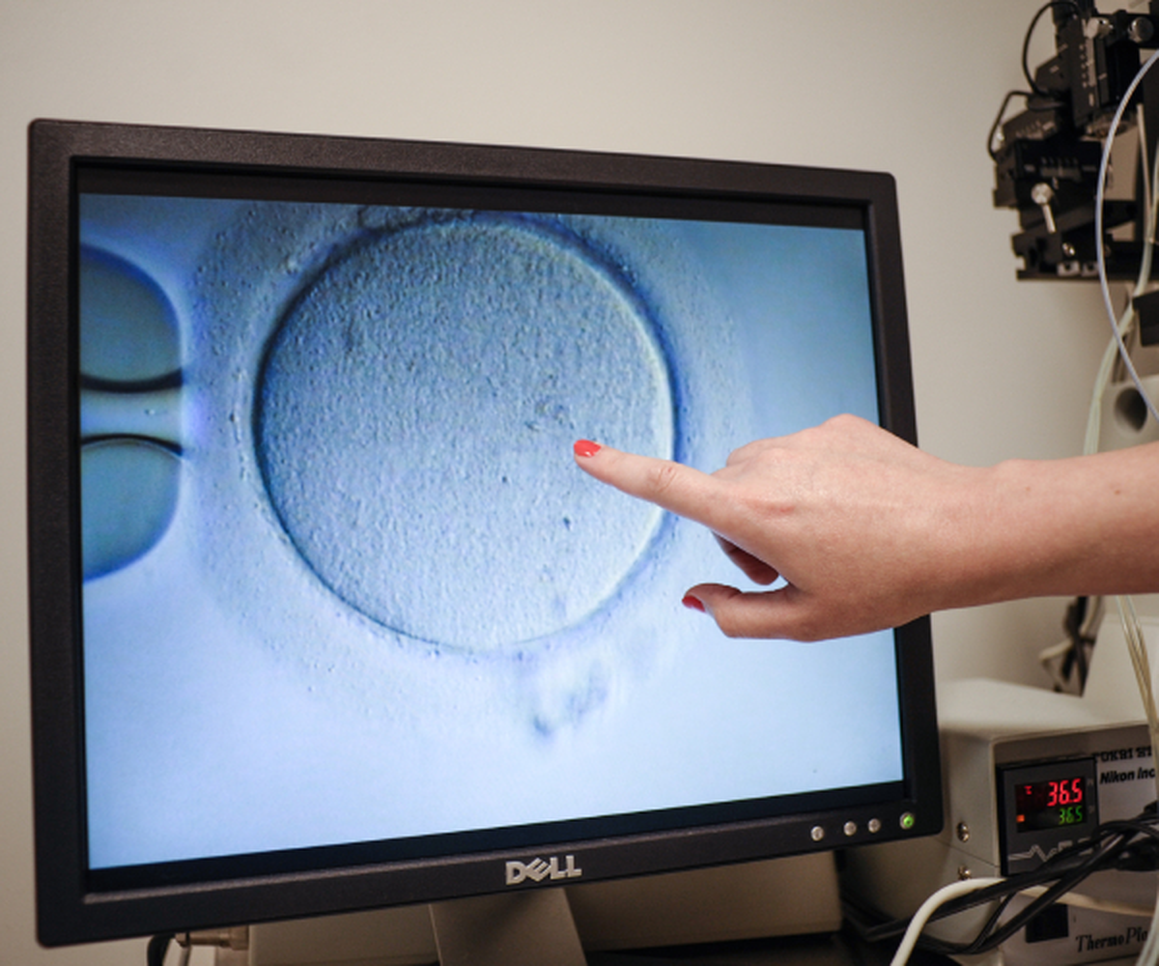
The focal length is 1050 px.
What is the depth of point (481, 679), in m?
0.476
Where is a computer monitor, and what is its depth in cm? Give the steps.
Position in the image: (431, 524)
Opposite edges: (29, 547), (910, 439)
Span in the image = sqrt((910 - 29)^2 + (547 - 439)^2) = 888 px
Real span: about 40.0 cm
Distance from the camera = focal length * real span / span in the image = 1050 * 40.0 / 888 = 47.3 cm
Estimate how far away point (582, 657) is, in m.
0.489
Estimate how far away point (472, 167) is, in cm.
48.6
